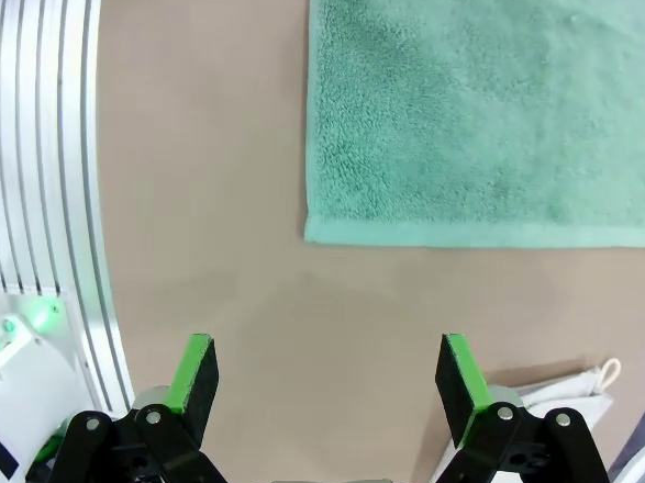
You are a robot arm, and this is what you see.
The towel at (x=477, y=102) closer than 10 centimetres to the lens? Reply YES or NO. NO
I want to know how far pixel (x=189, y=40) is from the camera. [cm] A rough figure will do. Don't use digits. twenty centimetres
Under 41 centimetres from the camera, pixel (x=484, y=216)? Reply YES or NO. YES
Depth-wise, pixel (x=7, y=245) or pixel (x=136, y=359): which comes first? pixel (x=136, y=359)
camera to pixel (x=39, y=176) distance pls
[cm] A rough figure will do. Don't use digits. thirty-four centimetres
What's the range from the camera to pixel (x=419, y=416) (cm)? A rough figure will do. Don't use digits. thirty-one centimetres
